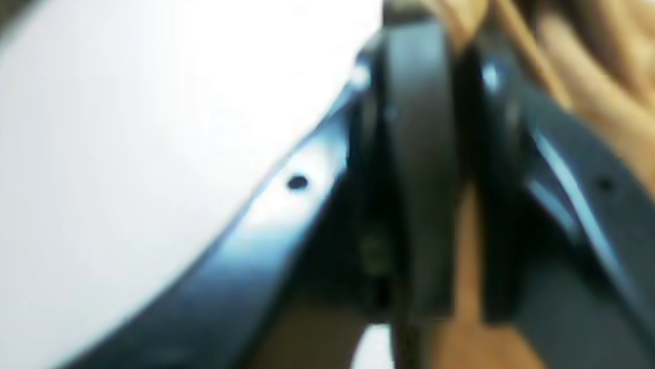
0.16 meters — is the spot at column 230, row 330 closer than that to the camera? yep
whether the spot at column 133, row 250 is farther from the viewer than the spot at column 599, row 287 yep
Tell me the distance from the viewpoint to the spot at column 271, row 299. Looks like 0.070 meters.
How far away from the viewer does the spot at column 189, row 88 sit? The camera is 0.483 meters from the spot at column 189, row 88.
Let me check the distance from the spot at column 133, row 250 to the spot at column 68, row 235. Around 0.053 meters.
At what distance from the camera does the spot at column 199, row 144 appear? Its depth is about 0.449 meters.
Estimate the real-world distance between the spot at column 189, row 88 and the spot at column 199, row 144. The distance is about 0.053 meters.
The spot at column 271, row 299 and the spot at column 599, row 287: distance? Estimated: 0.033 meters.
